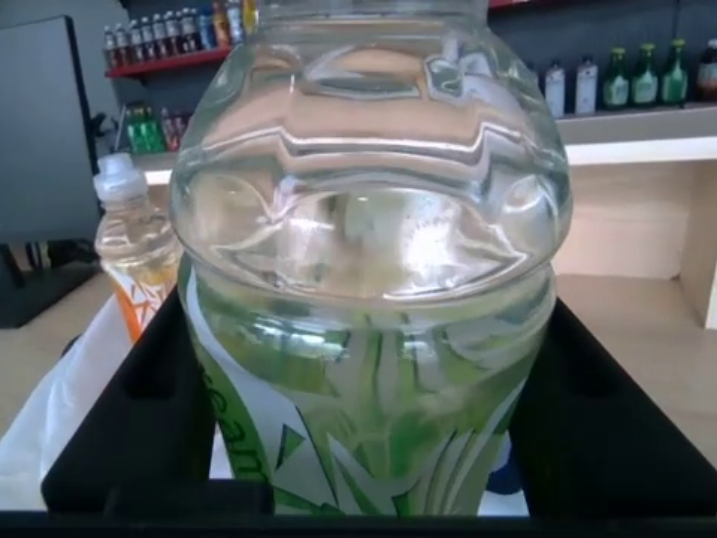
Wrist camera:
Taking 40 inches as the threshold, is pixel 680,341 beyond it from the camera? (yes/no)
No.
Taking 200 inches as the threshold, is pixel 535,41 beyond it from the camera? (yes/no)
No.
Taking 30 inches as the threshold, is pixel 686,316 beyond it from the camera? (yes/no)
No.
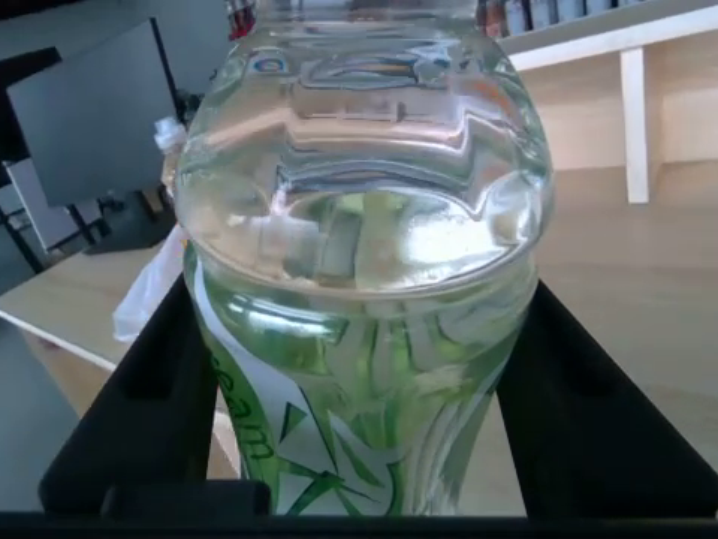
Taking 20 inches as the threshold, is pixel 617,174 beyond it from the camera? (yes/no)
Yes.
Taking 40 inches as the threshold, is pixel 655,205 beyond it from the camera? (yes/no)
No.
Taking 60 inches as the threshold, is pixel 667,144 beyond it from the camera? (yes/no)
No.
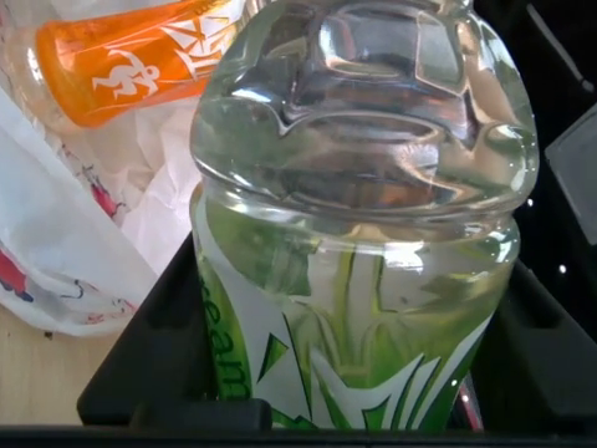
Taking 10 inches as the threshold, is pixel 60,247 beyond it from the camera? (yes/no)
No.
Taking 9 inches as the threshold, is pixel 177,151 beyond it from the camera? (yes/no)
Yes.
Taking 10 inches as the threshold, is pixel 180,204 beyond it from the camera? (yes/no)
Yes.
